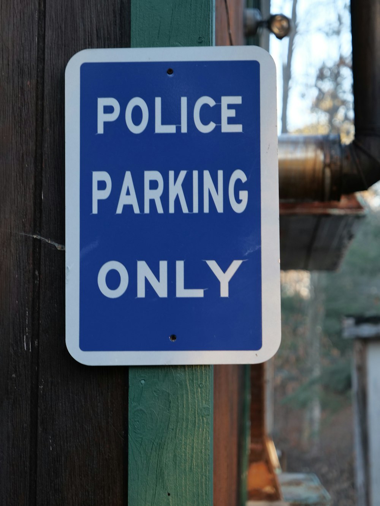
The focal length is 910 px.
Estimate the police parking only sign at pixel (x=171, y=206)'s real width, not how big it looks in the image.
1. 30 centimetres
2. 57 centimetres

1

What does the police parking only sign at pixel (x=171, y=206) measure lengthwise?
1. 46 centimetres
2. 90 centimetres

1

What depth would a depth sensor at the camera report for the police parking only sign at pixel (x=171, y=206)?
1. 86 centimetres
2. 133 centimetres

2

